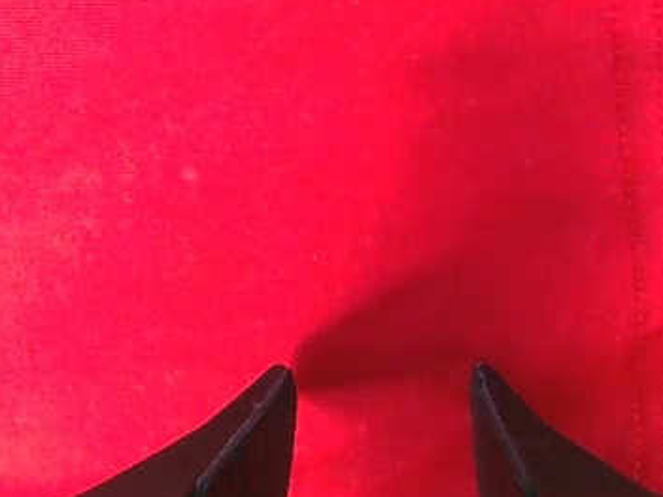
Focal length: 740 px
depth to the spot at (265,407) ... 0.122 meters
depth to the spot at (233,246) ... 0.150 meters
depth to the spot at (182,488) ... 0.088 meters
depth to the spot at (476,216) ... 0.134 meters
